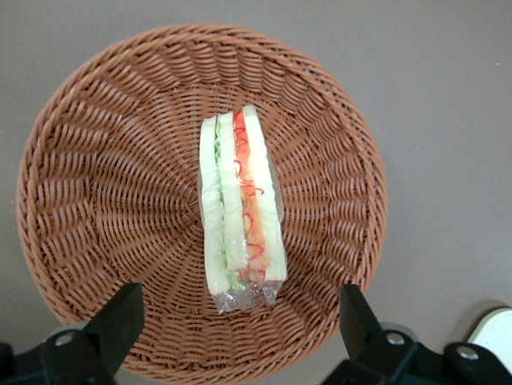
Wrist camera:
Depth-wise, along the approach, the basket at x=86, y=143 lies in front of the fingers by 13.3 centimetres.
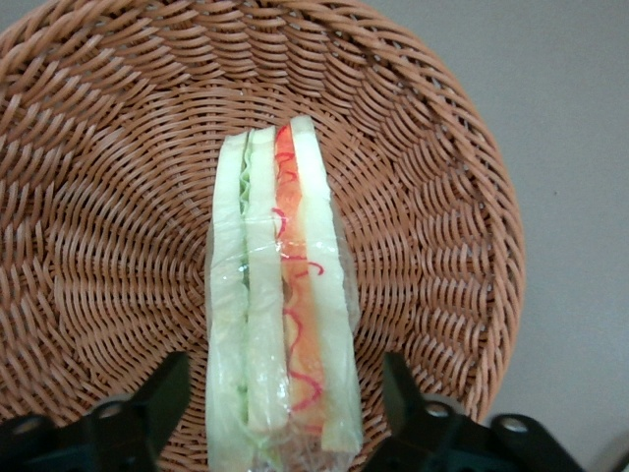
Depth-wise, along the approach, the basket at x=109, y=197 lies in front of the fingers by 6.3 centimetres.
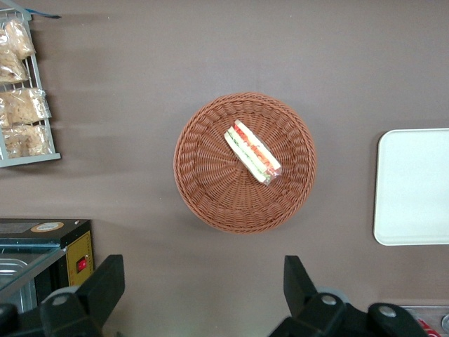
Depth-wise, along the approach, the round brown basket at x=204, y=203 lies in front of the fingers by 42.9 centimetres.
